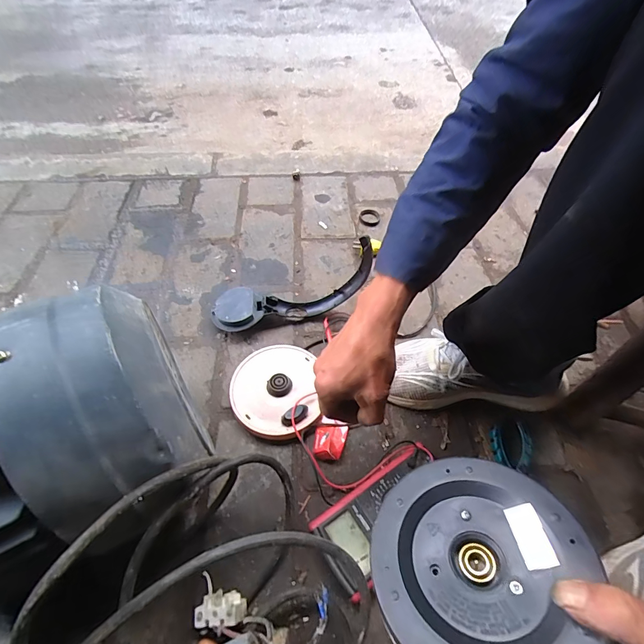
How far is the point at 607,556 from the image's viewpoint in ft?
1.404

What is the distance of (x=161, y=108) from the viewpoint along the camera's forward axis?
1710mm

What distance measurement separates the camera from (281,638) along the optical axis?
1.105ft

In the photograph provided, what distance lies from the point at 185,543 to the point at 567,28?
0.585 metres

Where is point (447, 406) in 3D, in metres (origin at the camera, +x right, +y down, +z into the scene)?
(0.185, 0.125, 0.534)

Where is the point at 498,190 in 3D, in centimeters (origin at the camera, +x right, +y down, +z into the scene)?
(16.9, -12.6, 34.5)

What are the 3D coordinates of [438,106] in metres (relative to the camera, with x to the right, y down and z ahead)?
(0.489, -0.907, 1.520)

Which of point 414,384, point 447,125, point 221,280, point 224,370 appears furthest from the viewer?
point 221,280

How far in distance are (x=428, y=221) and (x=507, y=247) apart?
0.540 m

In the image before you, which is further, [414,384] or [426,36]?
[426,36]

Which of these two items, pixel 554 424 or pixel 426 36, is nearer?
pixel 554 424

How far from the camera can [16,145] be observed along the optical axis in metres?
1.501

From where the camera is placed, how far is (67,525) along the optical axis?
0.283 m

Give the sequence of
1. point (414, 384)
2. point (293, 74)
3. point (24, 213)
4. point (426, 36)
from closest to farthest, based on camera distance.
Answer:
point (414, 384) → point (24, 213) → point (293, 74) → point (426, 36)

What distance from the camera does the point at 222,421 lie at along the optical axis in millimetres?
524

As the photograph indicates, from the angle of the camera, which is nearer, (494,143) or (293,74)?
(494,143)

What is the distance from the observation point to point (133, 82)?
198.8 centimetres

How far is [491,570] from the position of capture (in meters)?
0.256

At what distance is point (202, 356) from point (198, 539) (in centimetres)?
26.2

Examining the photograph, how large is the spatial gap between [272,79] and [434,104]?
0.786 m

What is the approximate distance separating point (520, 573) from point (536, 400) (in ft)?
1.028

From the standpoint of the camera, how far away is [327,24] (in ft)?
7.096

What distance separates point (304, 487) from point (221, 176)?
0.782 m
